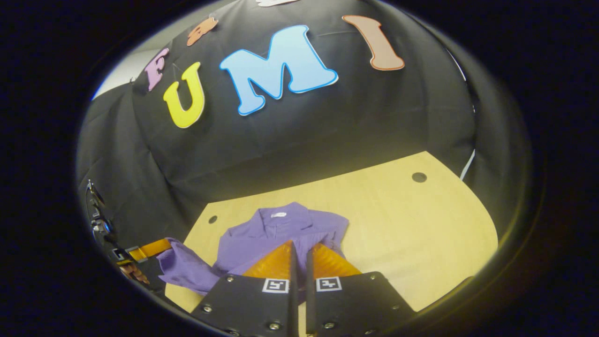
1. What distance separates the garment at x=281, y=227 from the camera?
It's roughly 425 millimetres from the lens.
2. depth from camera for the table at x=398, y=225
Close to 286 millimetres.
3. From this vantage point, how far off is pixel x=370, y=131?
Approximately 449 millimetres.
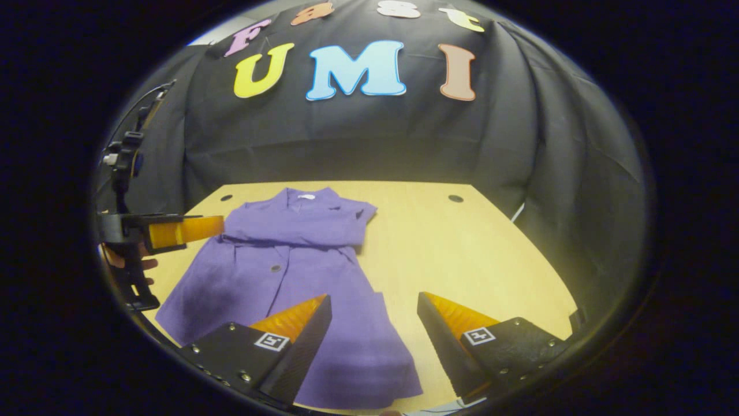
4. What distance separates the table at x=462, y=248 from the camera?
It's roughly 343 millimetres from the lens.
5. depth from camera for pixel x=293, y=97
Close to 525 millimetres.
6. From this vantage point, how far off is pixel x=356, y=238?
Approximately 327 millimetres.
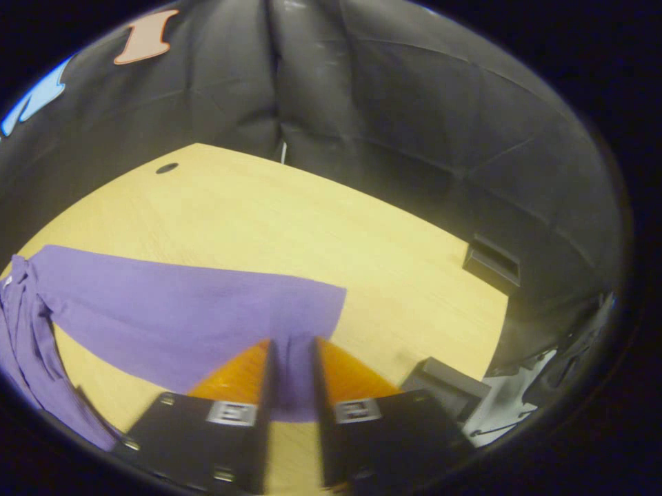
7. What distance separates the purple sleeve at x=181, y=317 from the camera?
It's roughly 126 millimetres from the lens.
8. depth from camera for the worktop at x=278, y=227
Close to 210 millimetres.
9. From this vantage point, how far off is the black cloth wall at x=401, y=124?
Approximately 400 millimetres.
